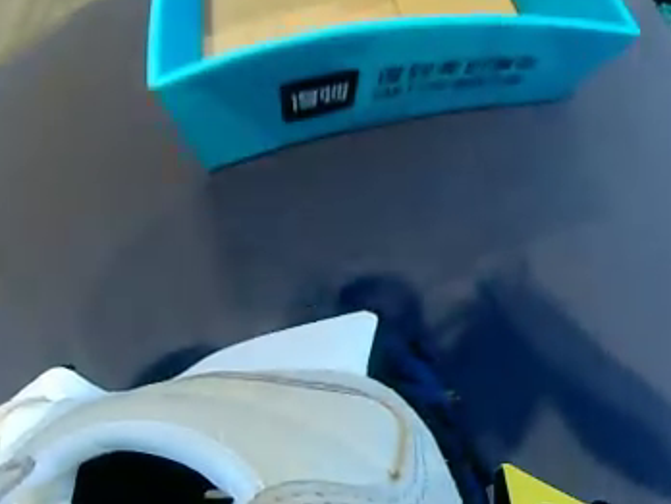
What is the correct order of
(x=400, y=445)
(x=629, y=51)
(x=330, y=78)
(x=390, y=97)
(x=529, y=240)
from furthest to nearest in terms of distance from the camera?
1. (x=629, y=51)
2. (x=529, y=240)
3. (x=390, y=97)
4. (x=330, y=78)
5. (x=400, y=445)

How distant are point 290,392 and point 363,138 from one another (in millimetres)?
307

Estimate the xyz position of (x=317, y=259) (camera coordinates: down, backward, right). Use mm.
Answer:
(6, -339, -15)

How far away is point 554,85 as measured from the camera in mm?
338

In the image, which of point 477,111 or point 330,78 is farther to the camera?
point 477,111

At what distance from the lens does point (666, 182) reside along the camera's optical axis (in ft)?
1.196

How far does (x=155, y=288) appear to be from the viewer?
13.14 inches

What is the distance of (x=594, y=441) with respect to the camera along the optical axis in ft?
1.007

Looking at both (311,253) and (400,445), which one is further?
(311,253)

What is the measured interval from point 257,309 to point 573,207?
0.314 meters

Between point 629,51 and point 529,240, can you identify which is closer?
point 529,240

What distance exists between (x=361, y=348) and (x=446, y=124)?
308 mm

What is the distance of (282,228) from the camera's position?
0.344 metres

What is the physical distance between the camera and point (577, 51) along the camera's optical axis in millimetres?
272

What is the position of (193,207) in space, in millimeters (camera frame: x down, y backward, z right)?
(-42, -347, -128)

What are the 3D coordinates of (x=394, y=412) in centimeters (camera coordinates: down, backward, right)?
(3.5, -8.4, 1.2)

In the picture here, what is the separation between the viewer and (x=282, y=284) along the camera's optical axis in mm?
335

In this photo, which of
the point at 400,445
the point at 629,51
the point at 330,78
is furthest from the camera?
the point at 629,51

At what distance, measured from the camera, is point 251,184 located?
1.151 ft

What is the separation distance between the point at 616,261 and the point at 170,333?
17.04 inches

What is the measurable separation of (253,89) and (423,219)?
7.16 inches

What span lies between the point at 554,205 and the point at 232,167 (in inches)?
11.99

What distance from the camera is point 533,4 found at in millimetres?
365
